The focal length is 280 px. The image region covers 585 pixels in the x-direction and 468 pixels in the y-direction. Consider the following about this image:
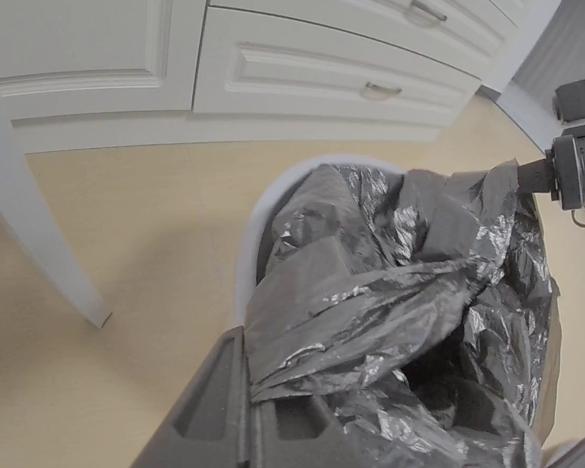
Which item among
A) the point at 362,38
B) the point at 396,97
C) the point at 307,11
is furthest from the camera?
the point at 396,97

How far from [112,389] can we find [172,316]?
0.115 meters

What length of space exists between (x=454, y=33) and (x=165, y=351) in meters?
0.780

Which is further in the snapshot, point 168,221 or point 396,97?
point 396,97

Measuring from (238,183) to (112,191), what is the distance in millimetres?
216

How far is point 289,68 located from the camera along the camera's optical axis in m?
0.415

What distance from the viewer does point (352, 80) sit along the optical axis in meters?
0.495

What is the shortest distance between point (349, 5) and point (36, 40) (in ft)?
1.515

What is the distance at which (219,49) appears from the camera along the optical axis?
338mm

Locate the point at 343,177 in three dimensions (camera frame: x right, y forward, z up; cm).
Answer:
(3.7, 19.3, 4.0)

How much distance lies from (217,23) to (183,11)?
5.2cm

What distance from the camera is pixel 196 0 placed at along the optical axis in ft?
0.852

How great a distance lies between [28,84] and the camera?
239 mm

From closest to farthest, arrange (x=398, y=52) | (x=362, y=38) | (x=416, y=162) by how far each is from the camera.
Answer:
(x=362, y=38)
(x=398, y=52)
(x=416, y=162)

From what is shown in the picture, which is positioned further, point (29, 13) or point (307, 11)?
point (307, 11)

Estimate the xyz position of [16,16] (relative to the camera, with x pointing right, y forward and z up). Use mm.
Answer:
(-323, 159, 251)

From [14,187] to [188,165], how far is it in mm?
384

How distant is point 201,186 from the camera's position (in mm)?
444

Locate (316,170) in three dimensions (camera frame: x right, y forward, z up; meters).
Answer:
(0.016, 0.177, 0.041)

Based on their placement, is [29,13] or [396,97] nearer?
[29,13]

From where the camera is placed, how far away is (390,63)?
1.601ft

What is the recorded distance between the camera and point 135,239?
0.354 metres

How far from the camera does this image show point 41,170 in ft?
1.094
